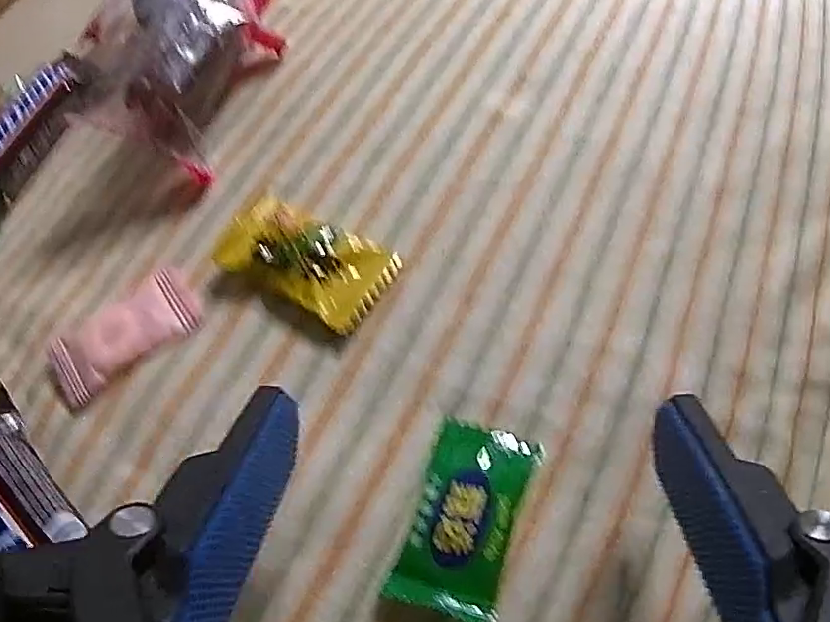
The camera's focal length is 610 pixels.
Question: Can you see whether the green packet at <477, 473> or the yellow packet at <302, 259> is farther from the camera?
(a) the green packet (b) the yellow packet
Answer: (b) the yellow packet

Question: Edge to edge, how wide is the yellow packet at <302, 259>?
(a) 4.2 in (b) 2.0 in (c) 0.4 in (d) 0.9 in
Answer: (d) 0.9 in

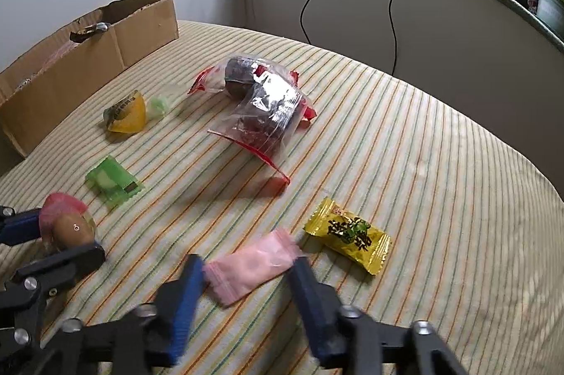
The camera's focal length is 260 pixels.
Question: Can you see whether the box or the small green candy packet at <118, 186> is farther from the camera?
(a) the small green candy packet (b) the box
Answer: (b) the box

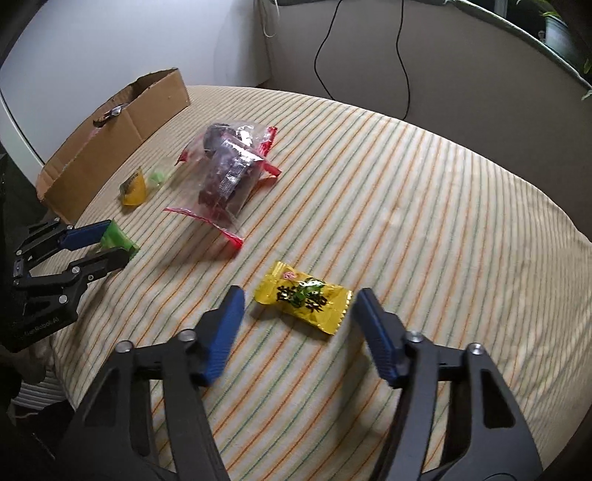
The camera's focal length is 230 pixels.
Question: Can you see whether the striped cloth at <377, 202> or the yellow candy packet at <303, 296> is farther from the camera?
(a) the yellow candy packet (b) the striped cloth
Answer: (b) the striped cloth

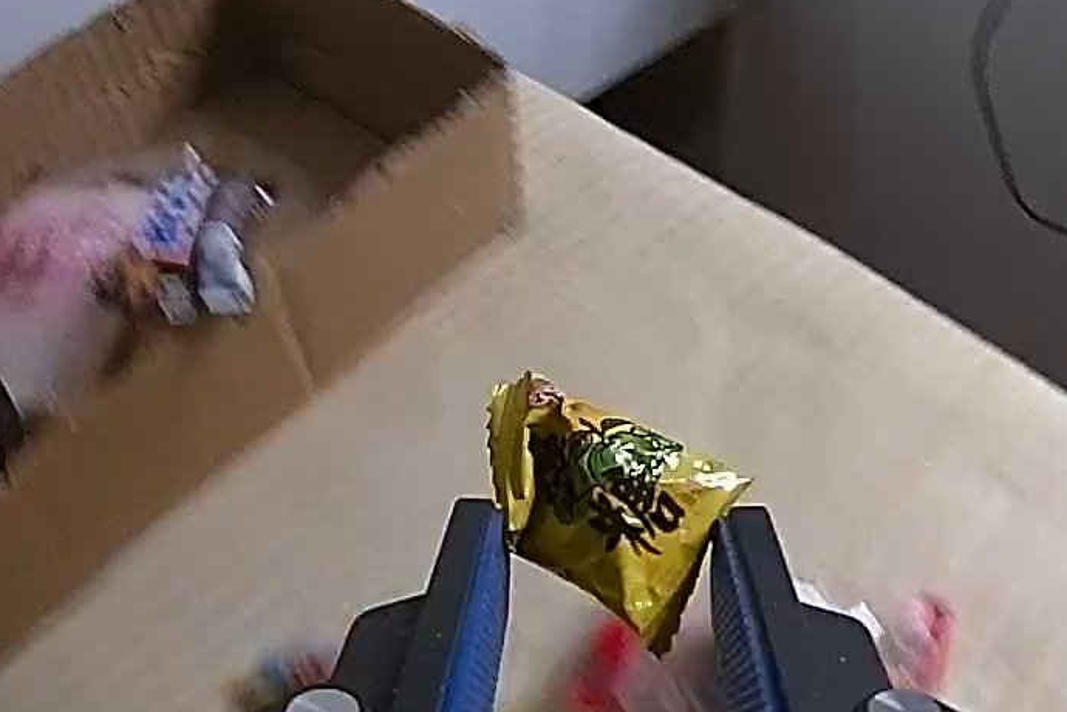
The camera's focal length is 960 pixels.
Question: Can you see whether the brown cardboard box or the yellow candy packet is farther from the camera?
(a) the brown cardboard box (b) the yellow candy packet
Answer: (a) the brown cardboard box

